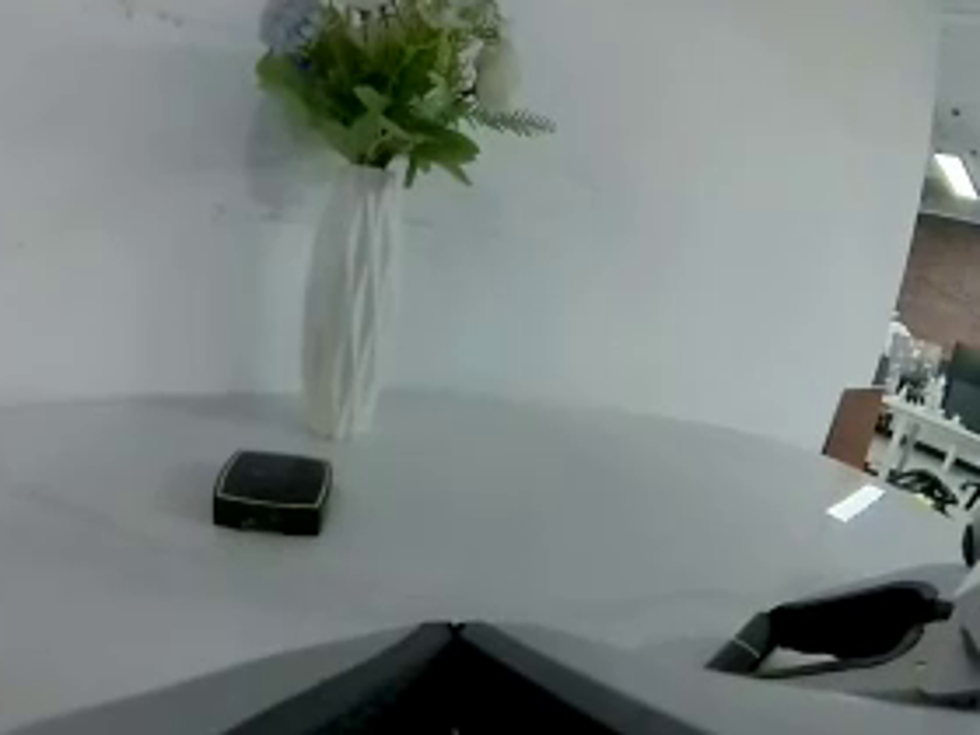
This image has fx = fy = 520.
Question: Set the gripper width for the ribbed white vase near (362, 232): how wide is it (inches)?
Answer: 2.5 inches

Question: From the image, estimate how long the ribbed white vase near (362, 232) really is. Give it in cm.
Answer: 20.5 centimeters

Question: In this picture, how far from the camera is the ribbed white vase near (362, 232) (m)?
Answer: 0.364 meters

